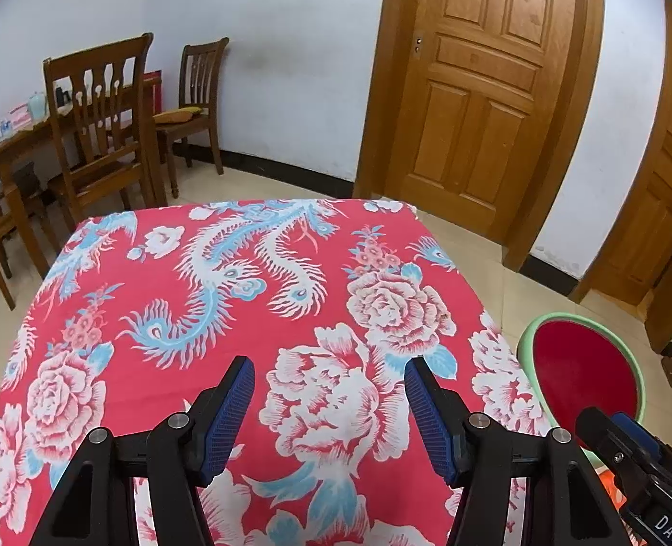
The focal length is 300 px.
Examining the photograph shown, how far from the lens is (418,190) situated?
1594 mm

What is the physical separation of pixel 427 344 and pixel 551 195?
49.41 inches

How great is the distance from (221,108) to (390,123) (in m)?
1.09

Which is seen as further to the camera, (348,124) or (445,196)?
(445,196)

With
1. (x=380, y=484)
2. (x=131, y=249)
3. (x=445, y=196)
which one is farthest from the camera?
(x=445, y=196)

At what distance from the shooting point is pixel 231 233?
37.2 centimetres

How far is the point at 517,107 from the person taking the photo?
1076 mm

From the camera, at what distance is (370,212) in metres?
0.45

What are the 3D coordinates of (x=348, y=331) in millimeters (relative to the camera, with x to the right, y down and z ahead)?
(12, 54, 274)

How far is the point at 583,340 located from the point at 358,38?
144.1cm

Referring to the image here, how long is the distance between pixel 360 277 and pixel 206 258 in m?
0.18

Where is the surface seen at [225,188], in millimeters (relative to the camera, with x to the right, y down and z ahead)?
(-658, -509, 1637)

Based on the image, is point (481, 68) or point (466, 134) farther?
point (466, 134)

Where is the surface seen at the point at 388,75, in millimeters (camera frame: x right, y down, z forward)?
(247, -922, 1139)

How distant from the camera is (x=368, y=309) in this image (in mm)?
298

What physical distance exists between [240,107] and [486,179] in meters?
1.49

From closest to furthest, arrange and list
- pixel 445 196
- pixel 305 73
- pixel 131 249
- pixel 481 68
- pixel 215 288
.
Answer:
1. pixel 215 288
2. pixel 131 249
3. pixel 481 68
4. pixel 305 73
5. pixel 445 196

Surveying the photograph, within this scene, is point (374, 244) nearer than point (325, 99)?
Yes

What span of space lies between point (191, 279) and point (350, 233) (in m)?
0.21

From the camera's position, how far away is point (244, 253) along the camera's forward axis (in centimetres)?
34.2

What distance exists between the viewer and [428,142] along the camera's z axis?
1.42 meters

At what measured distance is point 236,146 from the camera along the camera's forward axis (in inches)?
68.78

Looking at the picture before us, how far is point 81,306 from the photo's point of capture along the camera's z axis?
242 millimetres
